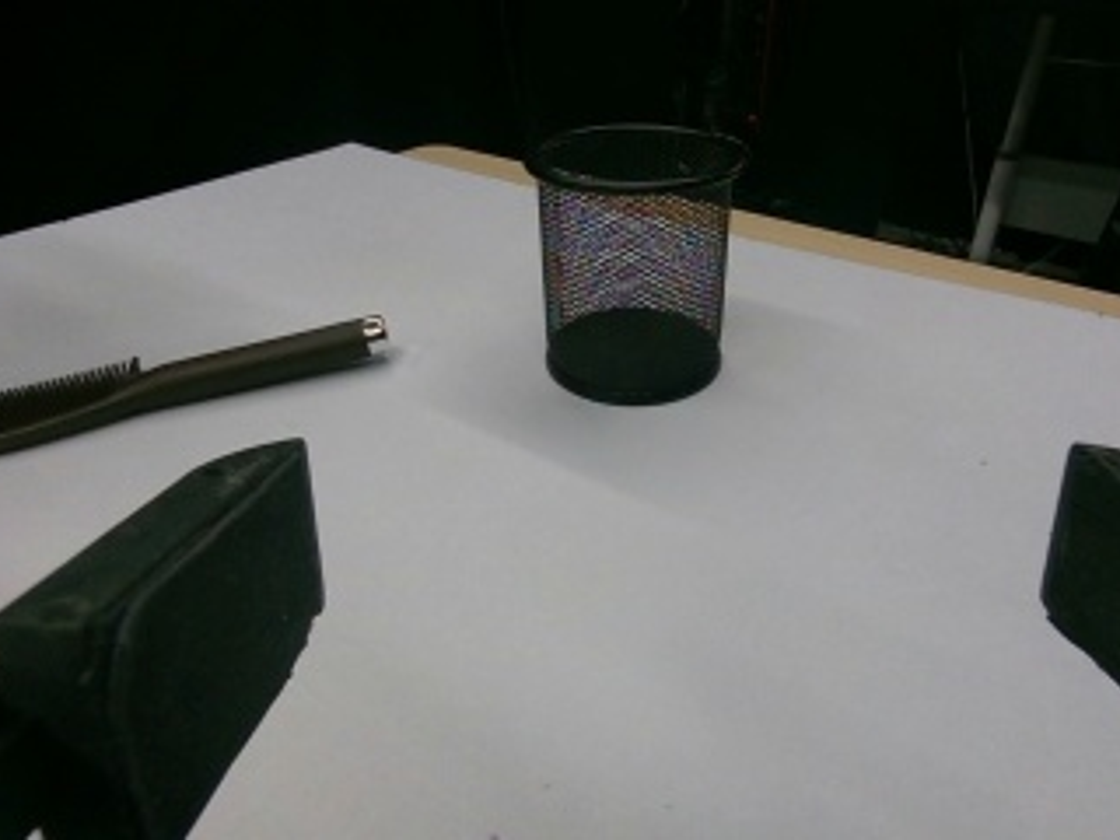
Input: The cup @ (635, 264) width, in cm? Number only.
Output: 7.5
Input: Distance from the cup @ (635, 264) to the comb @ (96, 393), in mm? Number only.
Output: 236
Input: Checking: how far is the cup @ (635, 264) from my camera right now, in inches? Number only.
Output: 11.6
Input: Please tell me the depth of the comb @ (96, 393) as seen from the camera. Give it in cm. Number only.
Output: 32.3
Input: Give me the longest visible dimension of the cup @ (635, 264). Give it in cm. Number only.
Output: 12.7
